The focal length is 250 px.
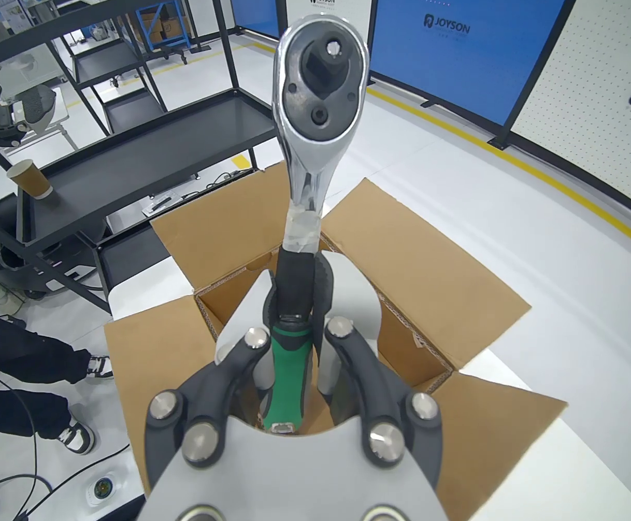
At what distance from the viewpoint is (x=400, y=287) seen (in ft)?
1.15

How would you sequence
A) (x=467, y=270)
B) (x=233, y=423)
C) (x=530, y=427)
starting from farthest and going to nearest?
(x=467, y=270) → (x=530, y=427) → (x=233, y=423)

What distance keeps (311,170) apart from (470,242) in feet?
5.13

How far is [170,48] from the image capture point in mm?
2900

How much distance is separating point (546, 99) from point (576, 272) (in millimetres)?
1197

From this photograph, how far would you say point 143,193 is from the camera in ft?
1.96

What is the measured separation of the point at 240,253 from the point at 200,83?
121.59 inches

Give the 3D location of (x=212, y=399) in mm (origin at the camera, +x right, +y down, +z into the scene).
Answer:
(-27, 37, 64)

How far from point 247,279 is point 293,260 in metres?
0.33

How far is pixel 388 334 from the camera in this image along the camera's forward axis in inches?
15.60

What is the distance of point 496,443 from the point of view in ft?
0.65

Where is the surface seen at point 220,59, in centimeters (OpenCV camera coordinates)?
(-120.9, -252.9, 298.7)

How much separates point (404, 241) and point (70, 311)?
4.920ft

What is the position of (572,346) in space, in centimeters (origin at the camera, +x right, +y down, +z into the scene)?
(114.8, 38.3, 107.3)

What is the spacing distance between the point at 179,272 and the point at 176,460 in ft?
1.95

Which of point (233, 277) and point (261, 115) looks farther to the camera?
point (261, 115)

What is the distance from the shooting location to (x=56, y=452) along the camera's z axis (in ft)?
2.49

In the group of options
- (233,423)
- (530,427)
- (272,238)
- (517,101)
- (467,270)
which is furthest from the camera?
(517,101)

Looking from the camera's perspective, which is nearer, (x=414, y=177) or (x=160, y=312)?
(x=160, y=312)

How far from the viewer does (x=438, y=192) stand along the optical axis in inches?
64.34

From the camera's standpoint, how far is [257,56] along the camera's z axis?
3.02 metres

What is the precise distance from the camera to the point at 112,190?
590mm

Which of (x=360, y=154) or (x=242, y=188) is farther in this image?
(x=360, y=154)
